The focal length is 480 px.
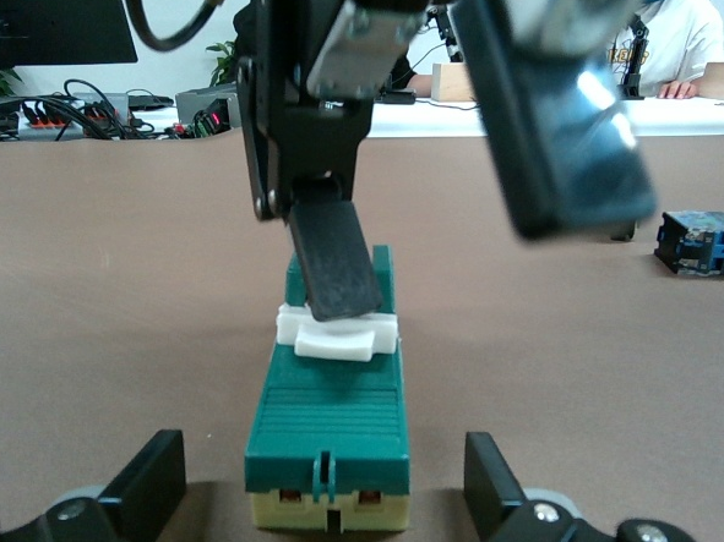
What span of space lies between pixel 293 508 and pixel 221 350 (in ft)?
0.34

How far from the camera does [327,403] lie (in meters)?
0.14

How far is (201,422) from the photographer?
17.4 cm

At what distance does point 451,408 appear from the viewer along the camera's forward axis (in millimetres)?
182

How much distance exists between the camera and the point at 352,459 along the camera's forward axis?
4.80 inches

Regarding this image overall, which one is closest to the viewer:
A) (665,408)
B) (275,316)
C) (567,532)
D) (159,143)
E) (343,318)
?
(567,532)

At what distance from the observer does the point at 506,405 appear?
183 mm

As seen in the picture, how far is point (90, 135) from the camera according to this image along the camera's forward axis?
0.72 m

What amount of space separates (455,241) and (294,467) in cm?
24.2

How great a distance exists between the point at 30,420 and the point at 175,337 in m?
0.07

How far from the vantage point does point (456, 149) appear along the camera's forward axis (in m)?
0.64

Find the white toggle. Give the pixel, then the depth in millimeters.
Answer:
(336, 334), 156 millimeters

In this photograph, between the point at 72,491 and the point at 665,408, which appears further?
the point at 665,408

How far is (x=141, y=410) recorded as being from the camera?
0.589 ft

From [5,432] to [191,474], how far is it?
0.249 feet

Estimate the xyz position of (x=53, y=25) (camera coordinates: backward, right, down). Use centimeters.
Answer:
(-95.1, -62.3, -49.7)

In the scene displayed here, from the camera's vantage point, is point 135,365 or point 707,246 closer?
point 135,365

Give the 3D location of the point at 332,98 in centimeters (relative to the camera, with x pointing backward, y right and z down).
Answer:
(-15.0, -0.9, -5.4)
